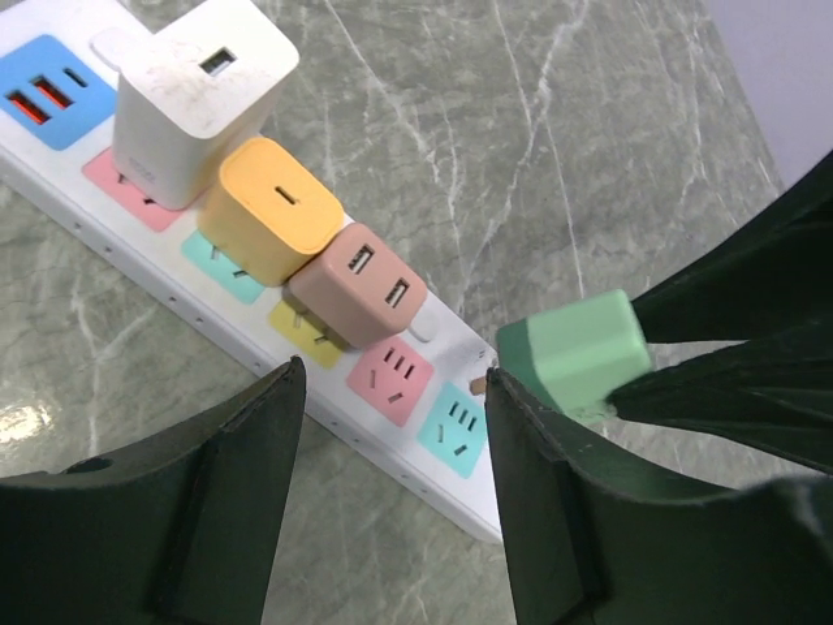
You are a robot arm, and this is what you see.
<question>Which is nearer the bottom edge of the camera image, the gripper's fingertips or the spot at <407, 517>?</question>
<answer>the spot at <407, 517></answer>
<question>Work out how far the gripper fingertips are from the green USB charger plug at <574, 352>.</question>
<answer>approximately 5.4 cm</answer>
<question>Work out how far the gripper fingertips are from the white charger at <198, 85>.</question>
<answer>approximately 10.5 cm</answer>
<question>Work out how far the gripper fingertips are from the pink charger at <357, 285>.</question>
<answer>approximately 4.2 cm</answer>
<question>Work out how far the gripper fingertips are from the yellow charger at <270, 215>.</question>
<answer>approximately 6.9 cm</answer>
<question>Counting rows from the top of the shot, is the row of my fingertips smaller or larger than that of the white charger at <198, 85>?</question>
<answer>larger</answer>
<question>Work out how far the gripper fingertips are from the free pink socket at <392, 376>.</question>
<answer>approximately 7.9 cm</answer>
